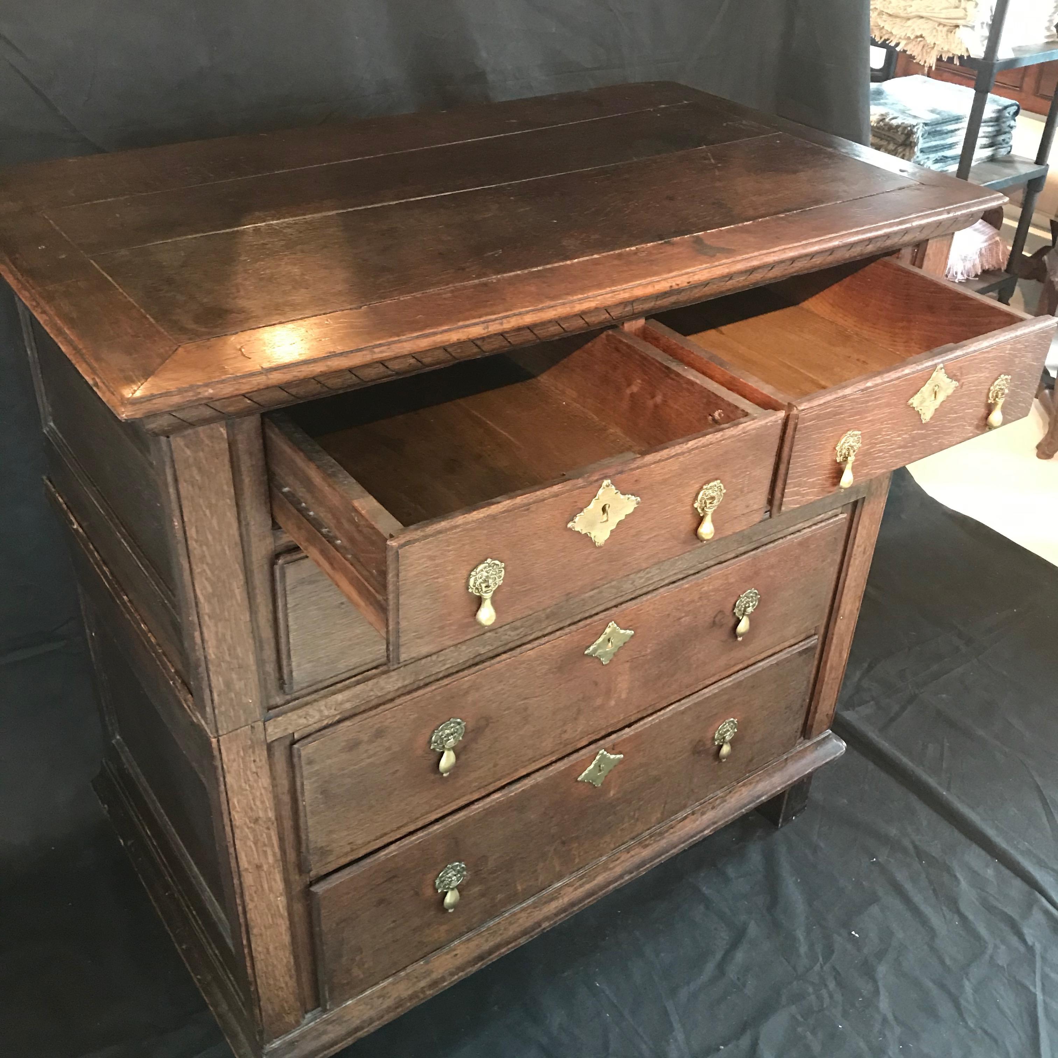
Which has the larger distance to the camera, the lower drawer at (552, 696) or the brass hardware at (604, 513)? Answer: lower drawer
Now find how far the lower drawer at (552, 696) is from the open drawer at (515, 482). I need it in meters. Round it. Digits only. Answer: 0.3
